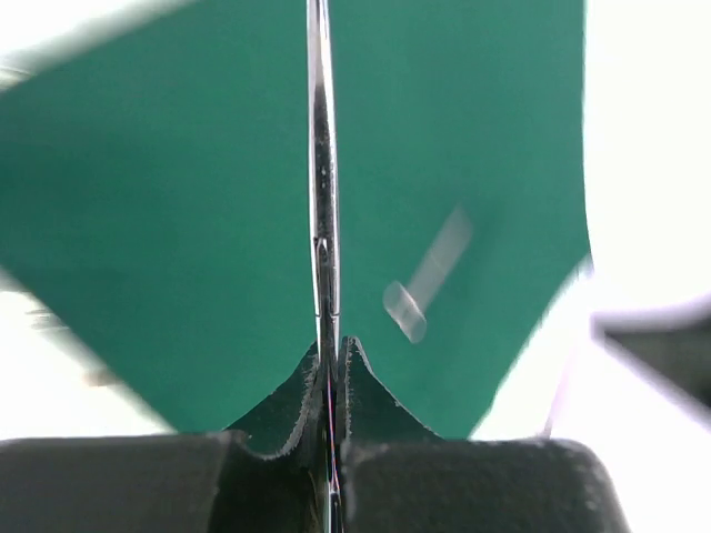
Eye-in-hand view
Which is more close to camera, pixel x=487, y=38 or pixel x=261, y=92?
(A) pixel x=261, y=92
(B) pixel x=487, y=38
A
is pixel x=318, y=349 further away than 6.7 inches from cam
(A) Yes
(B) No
B
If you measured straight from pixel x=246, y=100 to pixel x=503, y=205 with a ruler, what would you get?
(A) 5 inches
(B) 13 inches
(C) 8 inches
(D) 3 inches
B
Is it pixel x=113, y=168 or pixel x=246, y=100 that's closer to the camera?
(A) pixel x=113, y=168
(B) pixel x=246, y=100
A
